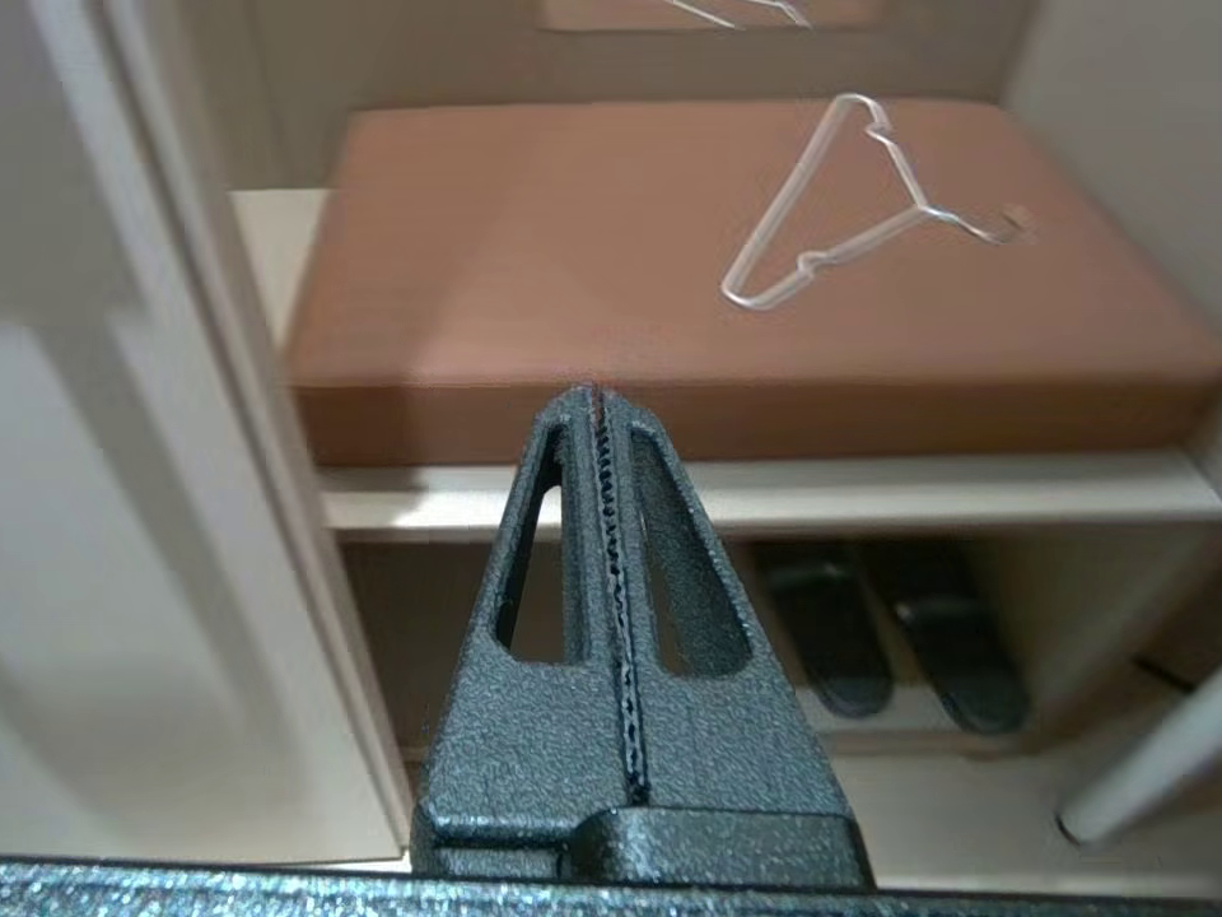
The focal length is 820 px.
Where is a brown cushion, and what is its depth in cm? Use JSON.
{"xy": [587, 255], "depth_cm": 65.9}
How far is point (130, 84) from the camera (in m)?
0.290
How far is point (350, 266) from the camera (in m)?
0.658
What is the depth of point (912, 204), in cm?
69.8
